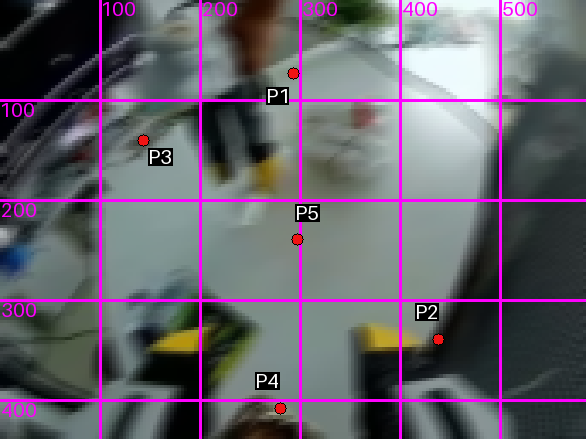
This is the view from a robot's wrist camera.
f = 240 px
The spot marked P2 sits 5 in from the camera.
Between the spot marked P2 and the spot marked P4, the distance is 5 in.
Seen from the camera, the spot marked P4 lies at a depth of 5 in.
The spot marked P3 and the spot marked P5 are 185 in apart.
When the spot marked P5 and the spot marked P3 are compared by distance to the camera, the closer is the spot marked P5.
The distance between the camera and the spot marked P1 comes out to 33 in.
